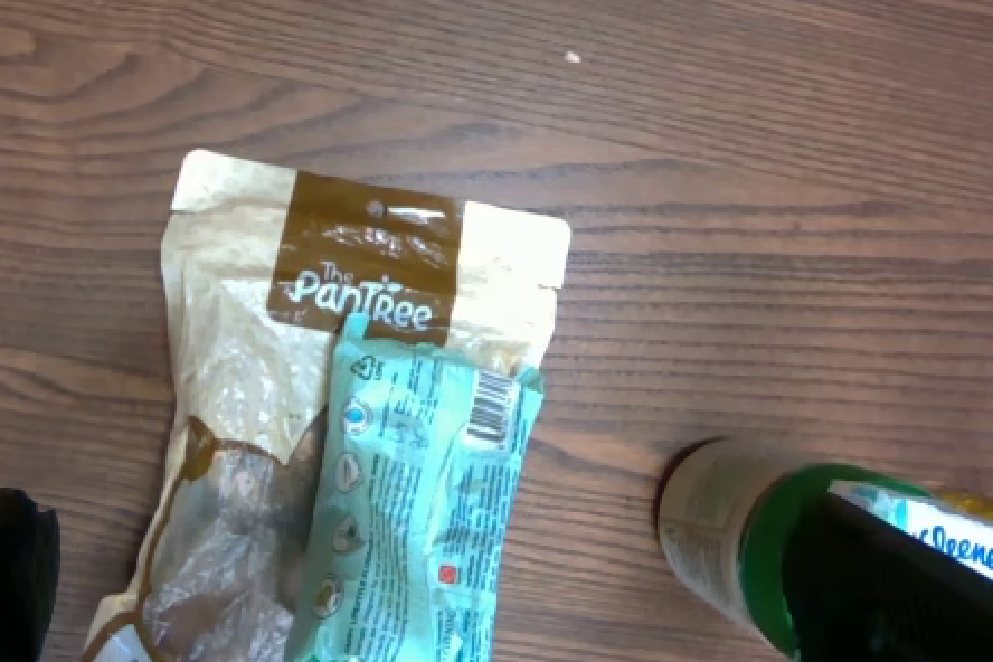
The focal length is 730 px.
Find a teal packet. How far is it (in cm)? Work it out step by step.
Location: (430, 417)
Edges: (318, 495), (505, 525)
Apparent size = sqrt((505 - 318)^2 + (525 - 495)^2) = 189 px
Physical size: about 6.4 cm
Distance = focal length * physical size / apparent size = 730 * 6.4 / 189 = 24.7 cm
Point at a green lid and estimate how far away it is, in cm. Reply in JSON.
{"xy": [768, 517], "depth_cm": 22.4}
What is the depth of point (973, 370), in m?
0.319
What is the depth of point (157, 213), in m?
0.285
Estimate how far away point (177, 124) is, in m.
0.289
